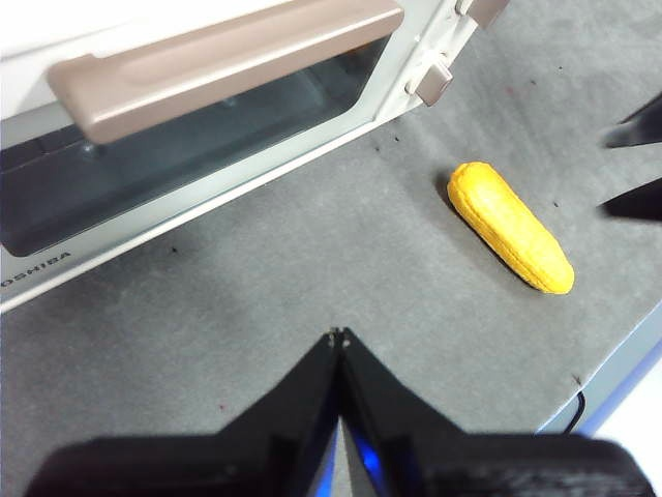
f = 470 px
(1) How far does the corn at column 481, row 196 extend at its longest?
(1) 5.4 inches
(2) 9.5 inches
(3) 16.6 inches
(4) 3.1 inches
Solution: (1) 5.4 inches
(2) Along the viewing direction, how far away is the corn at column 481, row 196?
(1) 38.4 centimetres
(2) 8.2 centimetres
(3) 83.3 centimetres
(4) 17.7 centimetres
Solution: (1) 38.4 centimetres
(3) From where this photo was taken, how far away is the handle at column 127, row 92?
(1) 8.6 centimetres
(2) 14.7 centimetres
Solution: (2) 14.7 centimetres
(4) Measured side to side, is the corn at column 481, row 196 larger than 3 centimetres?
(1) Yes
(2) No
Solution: (1) Yes
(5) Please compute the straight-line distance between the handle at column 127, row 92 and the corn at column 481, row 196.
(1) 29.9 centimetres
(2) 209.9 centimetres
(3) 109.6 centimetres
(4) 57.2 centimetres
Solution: (1) 29.9 centimetres
